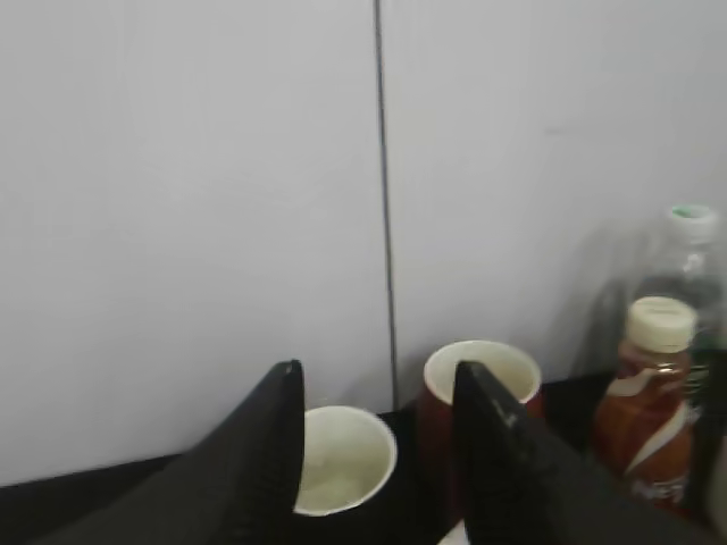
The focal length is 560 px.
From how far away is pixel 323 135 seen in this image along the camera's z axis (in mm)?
387

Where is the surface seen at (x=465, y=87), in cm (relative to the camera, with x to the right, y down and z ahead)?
(7.0, -11.5, 38.9)

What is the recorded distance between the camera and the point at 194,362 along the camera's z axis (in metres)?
0.438

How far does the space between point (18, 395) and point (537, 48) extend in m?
0.451

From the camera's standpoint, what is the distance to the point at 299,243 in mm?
419

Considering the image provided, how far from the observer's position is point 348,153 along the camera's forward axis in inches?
15.49

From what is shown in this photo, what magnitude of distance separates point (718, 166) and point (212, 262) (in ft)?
1.423

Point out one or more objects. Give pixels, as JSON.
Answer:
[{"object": "black cup", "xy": [344, 457]}]

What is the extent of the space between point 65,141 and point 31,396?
199mm

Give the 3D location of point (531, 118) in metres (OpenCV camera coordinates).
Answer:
(0.123, -0.100, 0.414)

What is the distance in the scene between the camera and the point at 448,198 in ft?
1.407

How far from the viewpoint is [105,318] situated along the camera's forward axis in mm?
410

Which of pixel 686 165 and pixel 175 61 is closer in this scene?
pixel 175 61

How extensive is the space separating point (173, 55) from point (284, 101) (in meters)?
0.073

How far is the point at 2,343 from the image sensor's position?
40.1 centimetres

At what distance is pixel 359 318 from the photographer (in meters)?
0.458
